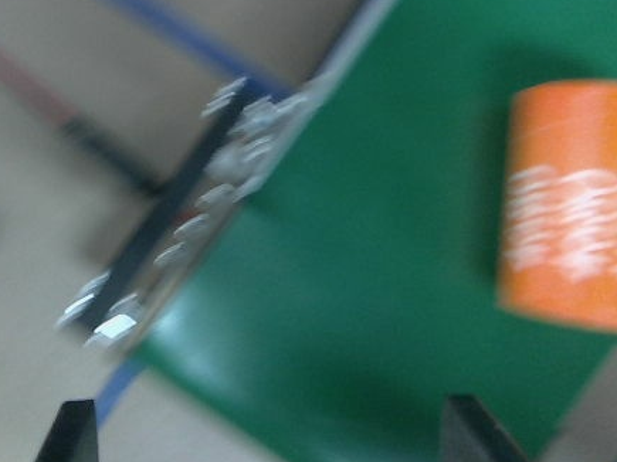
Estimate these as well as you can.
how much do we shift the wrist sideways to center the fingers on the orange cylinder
Right by 5.1 inches
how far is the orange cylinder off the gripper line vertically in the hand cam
Up by 1.3 inches
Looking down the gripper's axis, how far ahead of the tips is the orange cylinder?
3.8 inches
